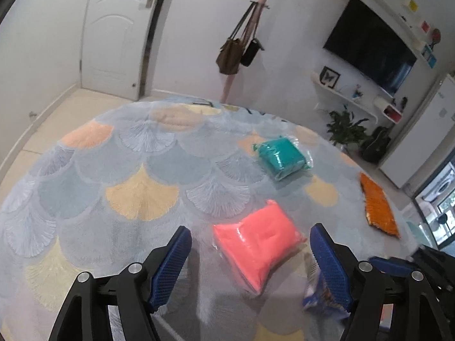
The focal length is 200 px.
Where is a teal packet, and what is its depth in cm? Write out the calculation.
Position in the image: (283, 158)
Endpoints: (275, 138), (290, 175)
Size in pixels = sqrt((290 - 275)**2 + (175 - 138)**2) = 40 px
Actual size ~ 4.4 cm
Depth = focal length * actual size / size in pixels = 200 * 4.4 / 40 = 22.0 cm
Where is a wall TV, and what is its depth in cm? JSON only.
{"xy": [370, 49], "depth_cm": 122.0}
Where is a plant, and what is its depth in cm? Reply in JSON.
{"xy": [344, 126], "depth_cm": 159.9}
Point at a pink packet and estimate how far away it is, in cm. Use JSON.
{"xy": [258, 247], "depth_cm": 12.7}
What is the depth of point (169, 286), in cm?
7.8
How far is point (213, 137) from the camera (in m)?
0.208
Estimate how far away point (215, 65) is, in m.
1.347
